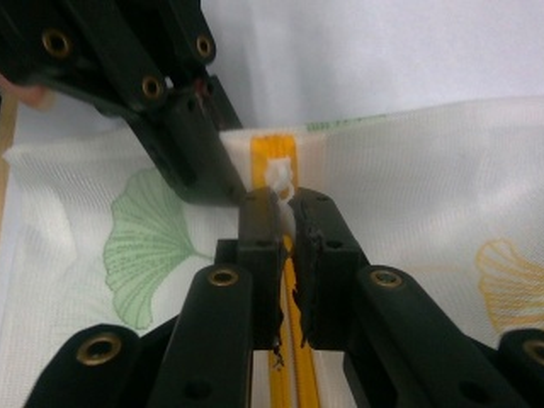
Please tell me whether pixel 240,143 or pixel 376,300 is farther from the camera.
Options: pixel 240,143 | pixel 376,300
pixel 240,143
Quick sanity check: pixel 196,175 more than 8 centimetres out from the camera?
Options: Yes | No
Yes
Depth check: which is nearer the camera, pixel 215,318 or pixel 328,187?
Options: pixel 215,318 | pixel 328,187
pixel 215,318
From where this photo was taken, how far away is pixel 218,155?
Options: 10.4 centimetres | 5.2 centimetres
10.4 centimetres
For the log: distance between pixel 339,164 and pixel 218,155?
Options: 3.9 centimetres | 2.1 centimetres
3.9 centimetres
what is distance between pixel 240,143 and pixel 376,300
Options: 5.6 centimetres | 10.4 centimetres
5.6 centimetres
